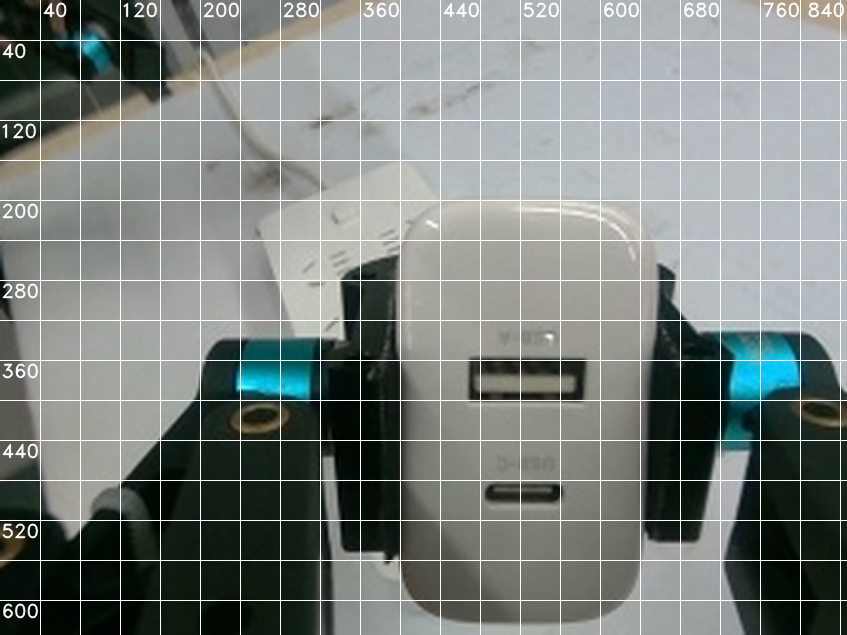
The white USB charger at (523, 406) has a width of 3.4 cm.
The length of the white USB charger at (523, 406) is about 6.0 cm.
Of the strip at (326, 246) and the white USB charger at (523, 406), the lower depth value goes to the white USB charger.
